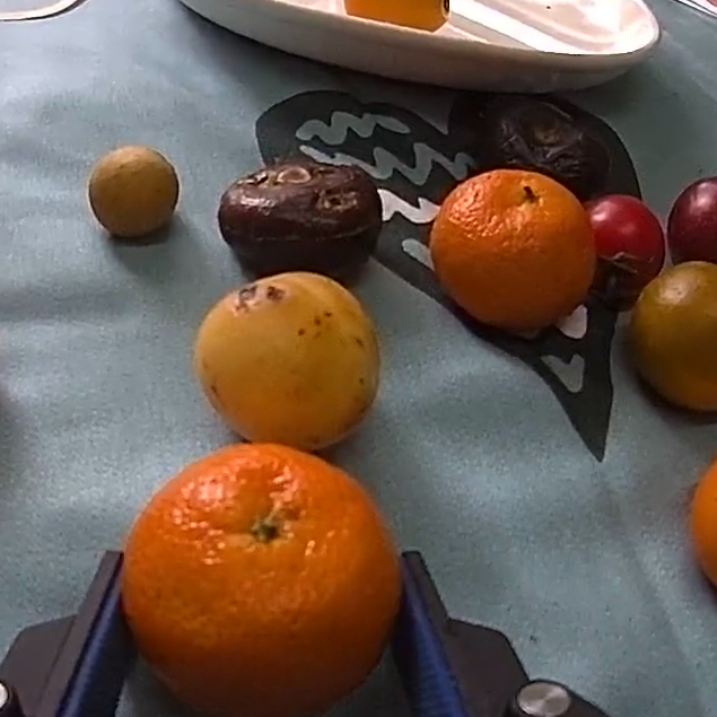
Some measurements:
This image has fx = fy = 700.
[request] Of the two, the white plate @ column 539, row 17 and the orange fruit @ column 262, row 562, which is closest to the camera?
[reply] orange fruit
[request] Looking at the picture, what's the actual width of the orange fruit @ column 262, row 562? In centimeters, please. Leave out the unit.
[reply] 4.2
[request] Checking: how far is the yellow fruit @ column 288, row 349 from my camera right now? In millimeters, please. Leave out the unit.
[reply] 129
